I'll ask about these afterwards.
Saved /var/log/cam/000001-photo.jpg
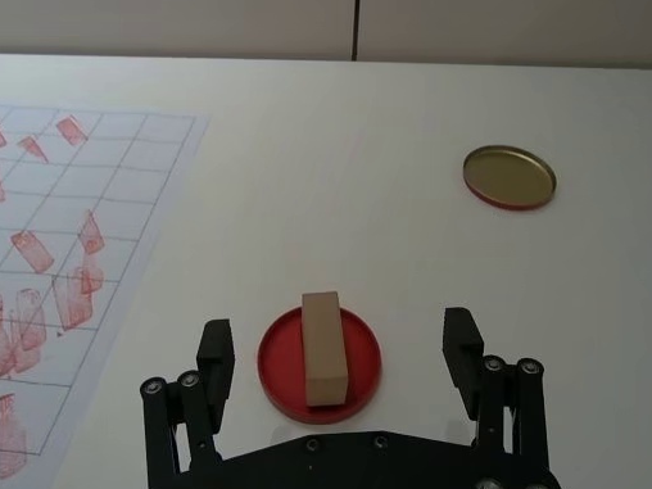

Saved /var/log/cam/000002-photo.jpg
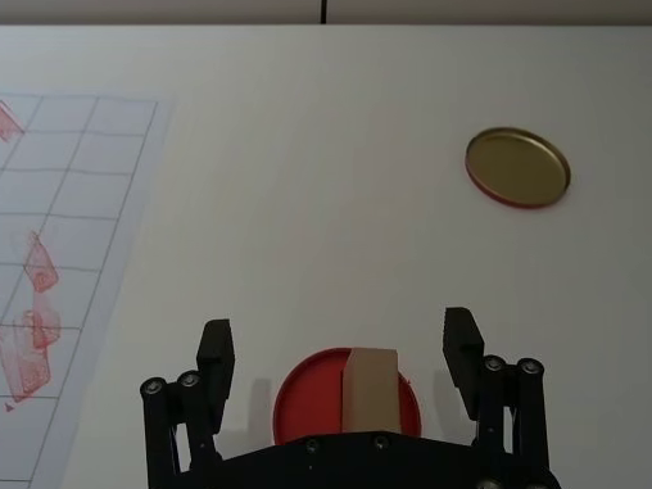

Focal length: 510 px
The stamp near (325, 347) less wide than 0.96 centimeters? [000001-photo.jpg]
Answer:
Nope.
